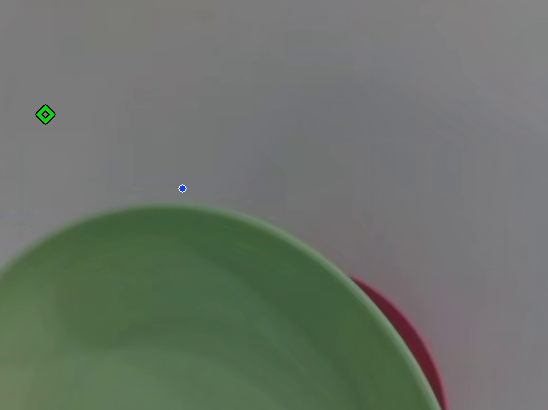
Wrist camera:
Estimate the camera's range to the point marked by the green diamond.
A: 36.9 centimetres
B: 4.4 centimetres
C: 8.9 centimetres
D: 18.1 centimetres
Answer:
A: 36.9 centimetres
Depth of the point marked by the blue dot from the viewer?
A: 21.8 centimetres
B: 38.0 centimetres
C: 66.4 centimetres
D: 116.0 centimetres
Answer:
B: 38.0 centimetres
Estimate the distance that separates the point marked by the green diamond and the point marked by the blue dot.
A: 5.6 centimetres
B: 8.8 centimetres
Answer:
B: 8.8 centimetres
